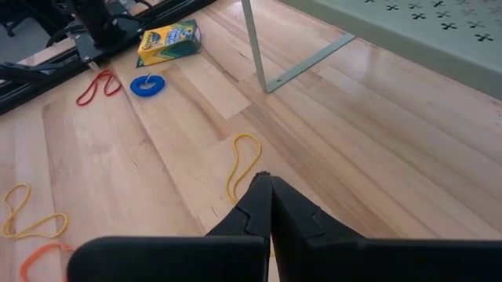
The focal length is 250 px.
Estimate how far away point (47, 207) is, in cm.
30.7
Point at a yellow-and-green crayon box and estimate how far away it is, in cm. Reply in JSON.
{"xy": [171, 41], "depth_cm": 43.3}
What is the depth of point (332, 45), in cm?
37.2
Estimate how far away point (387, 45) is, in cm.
14.1
